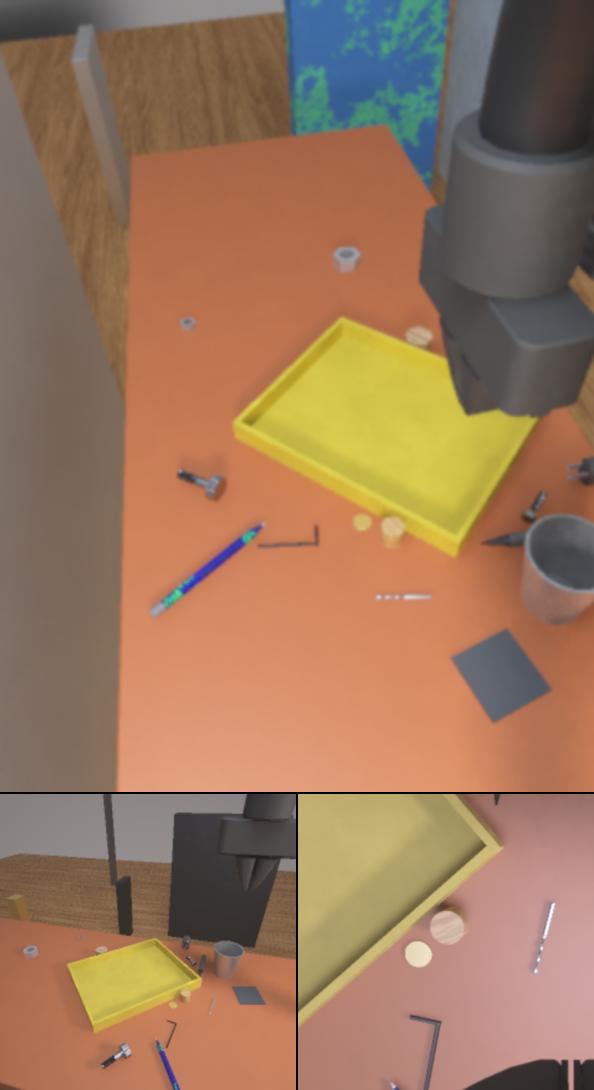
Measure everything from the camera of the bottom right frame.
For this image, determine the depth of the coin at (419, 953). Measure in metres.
0.410 metres

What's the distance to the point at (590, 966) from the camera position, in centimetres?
38.4 centimetres

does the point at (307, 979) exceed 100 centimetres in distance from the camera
No

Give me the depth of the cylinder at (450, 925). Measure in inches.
14.9 inches

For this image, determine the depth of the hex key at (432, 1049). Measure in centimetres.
42.1 centimetres

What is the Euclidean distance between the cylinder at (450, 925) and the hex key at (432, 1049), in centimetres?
10.4 centimetres

